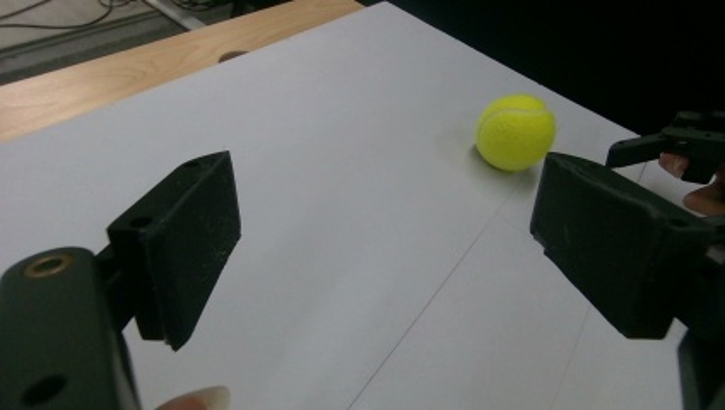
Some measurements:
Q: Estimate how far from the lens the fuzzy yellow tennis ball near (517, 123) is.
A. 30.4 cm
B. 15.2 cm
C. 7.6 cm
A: A.
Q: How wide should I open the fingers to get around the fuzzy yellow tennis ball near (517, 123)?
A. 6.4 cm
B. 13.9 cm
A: A.
